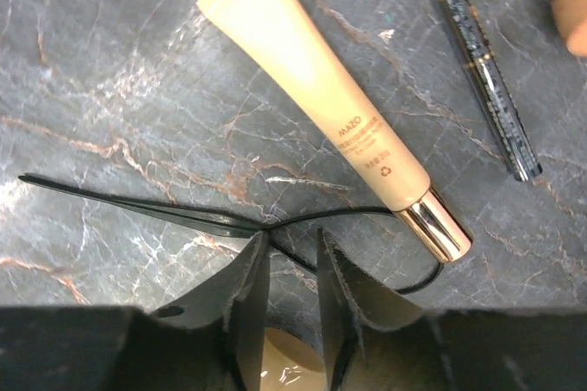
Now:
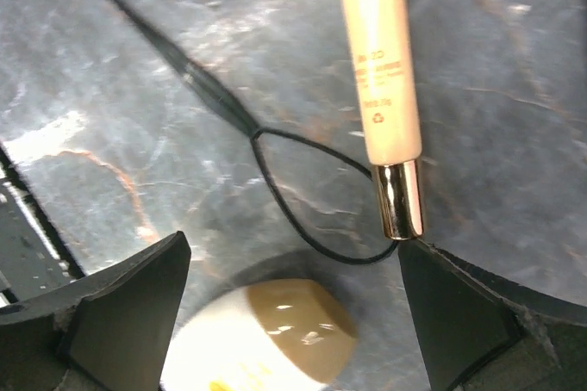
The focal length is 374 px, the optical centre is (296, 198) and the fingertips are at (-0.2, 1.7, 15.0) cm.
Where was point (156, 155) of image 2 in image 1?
[82, 245]
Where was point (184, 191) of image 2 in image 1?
[120, 272]
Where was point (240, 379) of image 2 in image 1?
out of view
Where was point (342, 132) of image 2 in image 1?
[257, 181]
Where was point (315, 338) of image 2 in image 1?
[288, 379]
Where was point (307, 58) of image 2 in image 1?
[203, 121]
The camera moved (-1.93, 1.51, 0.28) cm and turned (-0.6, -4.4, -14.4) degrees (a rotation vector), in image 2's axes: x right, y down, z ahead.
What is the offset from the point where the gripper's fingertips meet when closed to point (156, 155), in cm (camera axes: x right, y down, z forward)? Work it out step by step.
Match in image 1: (82, 245)
Lens distortion: small
With the camera's turn undone = (82, 245) rotated by (0.6, 4.4, 14.4) degrees = (114, 190)
Shift in x = 114 − 156 = -42 px
Pixels from centre = 114 − 296 = -182 px
Depth = (focal length × move right − pixels from centre × move ahead) / shift = (374 × (-1.93) − (-182) × 0.28) / (-42) = (-721.82 − (-50.96)) / (-42) = -670.86 / (-42) = 16.0 cm
Right of the camera = (x − centre x) × depth / focal length = (156 − 296) × 16.0 / 374 = -6.0 cm
Down from the camera = (y − centre y) × depth / focal length = (155 − 198) × 16.0 / 374 = -1.8 cm
From the fingertips = (right, down, depth) − fingertips = (-6.0, -1.8, 16.0) − (-0.2, 1.7, 15.0) = (-5.8, -3.5, 1.0) cm
Would the fingertips close on that exact spot? no
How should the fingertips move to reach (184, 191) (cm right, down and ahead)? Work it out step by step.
Match in image 1: (120, 272)
Lens distortion: small
With the camera's turn undone = (120, 272) rotated by (0.6, 4.4, 14.4) degrees = (142, 225)
Shift in x = 142 − 184 = -42 px
Pixels from centre = 142 − 296 = -154 px
Depth = (focal length × move right − pixels from centre × move ahead) / shift = (374 × (-1.93) − (-154) × 0.28) / (-42) = (-721.82 − (-43.12)) / (-42) = -678.7 / (-42) = 16.2 cm
Right of the camera = (x − centre x) × depth / focal length = (184 − 296) × 16.2 / 374 = -4.9 cm
Down from the camera = (y − centre y) × depth / focal length = (191 − 198) × 16.2 / 374 = -0.3 cm
From the fingertips = (right, down, depth) − fingertips = (-4.9, -0.3, 16.2) − (-0.2, 1.7, 15.0) = (-4.7, -2.0, 1.2) cm
Would the fingertips close on that exact spot? no
